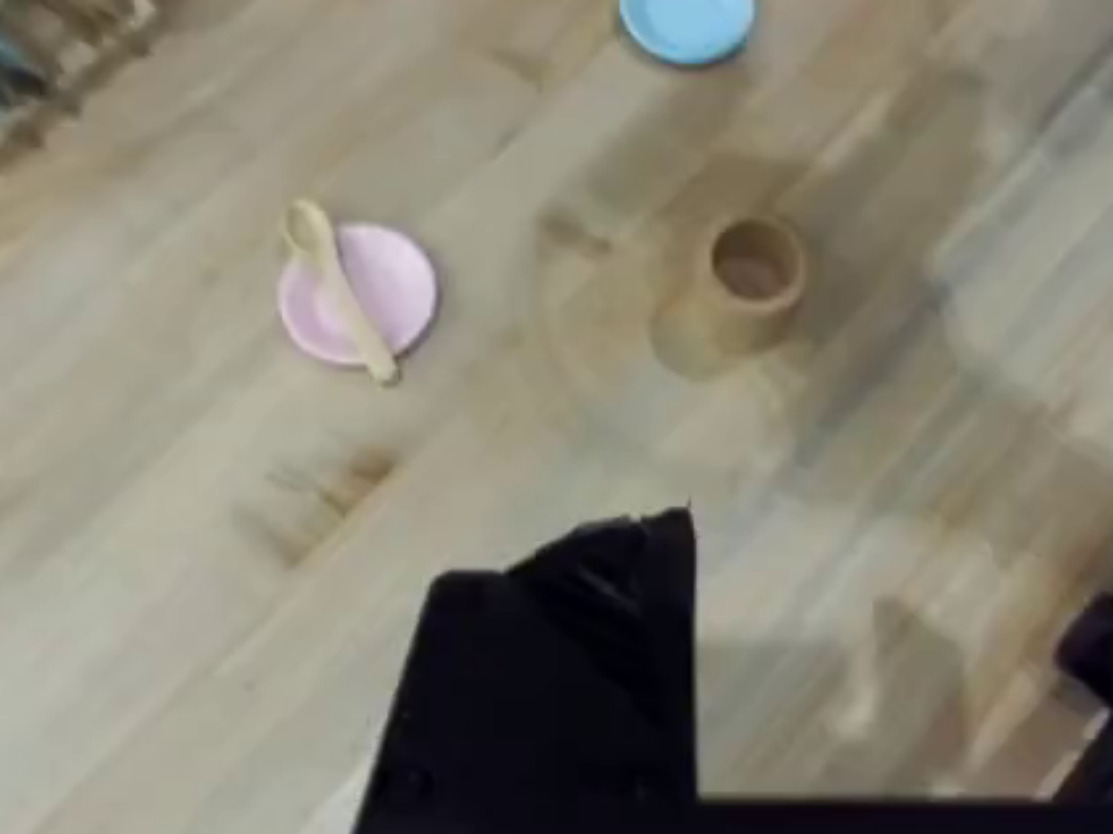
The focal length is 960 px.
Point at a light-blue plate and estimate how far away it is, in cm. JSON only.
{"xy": [689, 17], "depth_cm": 56.6}
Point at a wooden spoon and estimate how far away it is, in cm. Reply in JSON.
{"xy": [309, 230], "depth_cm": 50.9}
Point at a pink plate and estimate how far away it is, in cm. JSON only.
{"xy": [391, 270], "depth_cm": 50.9}
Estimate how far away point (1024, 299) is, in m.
0.543
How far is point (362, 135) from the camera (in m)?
0.535
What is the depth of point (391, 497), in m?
0.485
